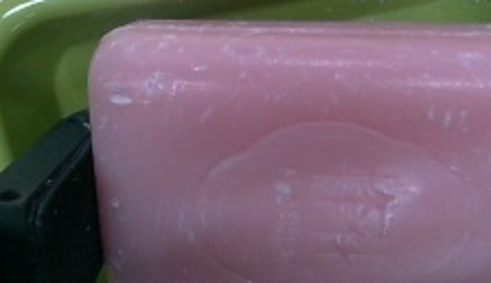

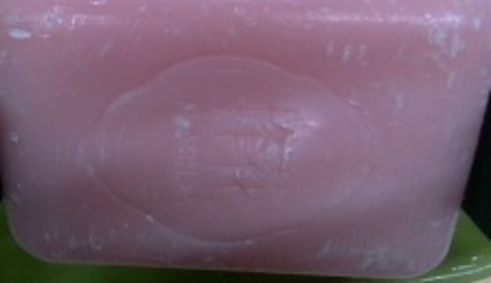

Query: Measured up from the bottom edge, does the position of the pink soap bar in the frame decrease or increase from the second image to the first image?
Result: Decrease
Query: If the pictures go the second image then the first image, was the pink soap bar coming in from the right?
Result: No
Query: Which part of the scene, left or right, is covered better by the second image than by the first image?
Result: Right
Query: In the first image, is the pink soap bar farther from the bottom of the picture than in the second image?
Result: No
